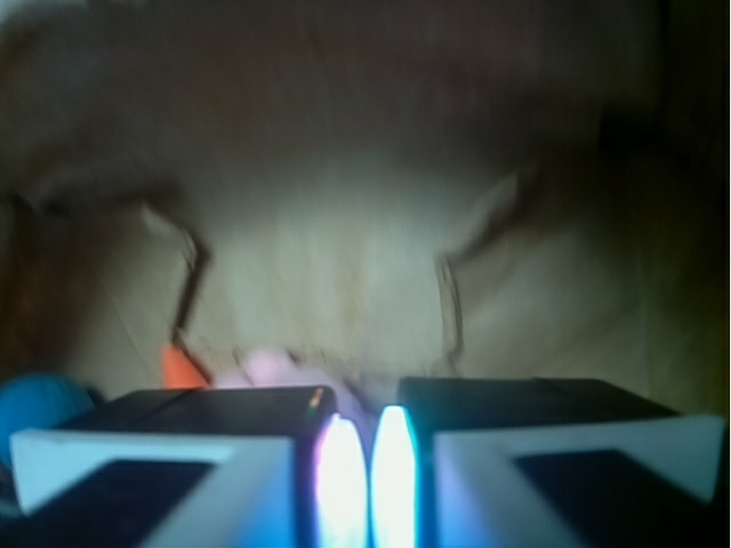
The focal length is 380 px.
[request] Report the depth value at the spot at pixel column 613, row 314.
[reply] It's about 100 mm away.
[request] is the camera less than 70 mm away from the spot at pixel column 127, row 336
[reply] no
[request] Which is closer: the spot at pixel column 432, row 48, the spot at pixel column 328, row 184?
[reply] The spot at pixel column 432, row 48, it seems.
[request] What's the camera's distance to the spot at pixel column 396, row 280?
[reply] It's about 126 mm away.
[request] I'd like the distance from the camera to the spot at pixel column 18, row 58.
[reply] Looks like 106 mm.
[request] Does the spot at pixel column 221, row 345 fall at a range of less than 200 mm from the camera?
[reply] yes
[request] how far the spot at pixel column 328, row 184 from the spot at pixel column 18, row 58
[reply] That's roughly 110 mm.
